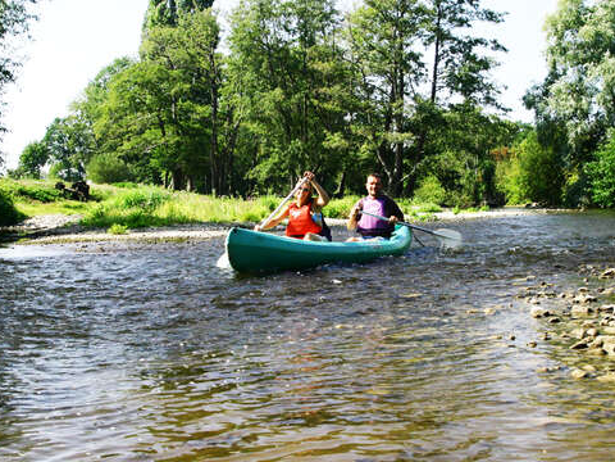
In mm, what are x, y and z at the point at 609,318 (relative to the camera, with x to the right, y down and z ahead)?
(2891, 840, 5600)

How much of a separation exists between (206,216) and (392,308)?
17.7 metres

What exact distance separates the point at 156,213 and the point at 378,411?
20.5 metres

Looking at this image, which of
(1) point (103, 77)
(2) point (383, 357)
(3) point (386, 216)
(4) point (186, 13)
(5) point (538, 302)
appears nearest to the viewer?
(2) point (383, 357)

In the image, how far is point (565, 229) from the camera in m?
19.0

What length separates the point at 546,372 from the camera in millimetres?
4129

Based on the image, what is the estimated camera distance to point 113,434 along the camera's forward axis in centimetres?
324

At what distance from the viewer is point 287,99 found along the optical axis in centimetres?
3713

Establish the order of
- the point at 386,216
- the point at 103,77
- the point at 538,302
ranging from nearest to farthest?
the point at 538,302, the point at 386,216, the point at 103,77

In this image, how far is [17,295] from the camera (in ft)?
27.4

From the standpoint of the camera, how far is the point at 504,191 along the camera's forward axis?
153 feet

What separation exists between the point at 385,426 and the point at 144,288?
624 centimetres

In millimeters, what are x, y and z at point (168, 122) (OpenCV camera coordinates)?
(-9918, -7735, 42500)

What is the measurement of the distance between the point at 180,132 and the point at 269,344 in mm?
39229

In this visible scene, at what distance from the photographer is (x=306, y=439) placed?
10.2ft

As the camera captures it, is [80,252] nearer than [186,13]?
Yes

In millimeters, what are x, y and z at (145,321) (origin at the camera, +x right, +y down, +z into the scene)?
(-1780, 993, 6549)

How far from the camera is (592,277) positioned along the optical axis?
8.44m

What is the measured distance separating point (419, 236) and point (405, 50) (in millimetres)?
18609

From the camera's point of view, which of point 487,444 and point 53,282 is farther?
point 53,282

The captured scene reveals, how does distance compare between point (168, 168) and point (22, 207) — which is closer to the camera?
point (22, 207)

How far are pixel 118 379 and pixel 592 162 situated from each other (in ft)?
112

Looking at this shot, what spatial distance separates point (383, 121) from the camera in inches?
1431
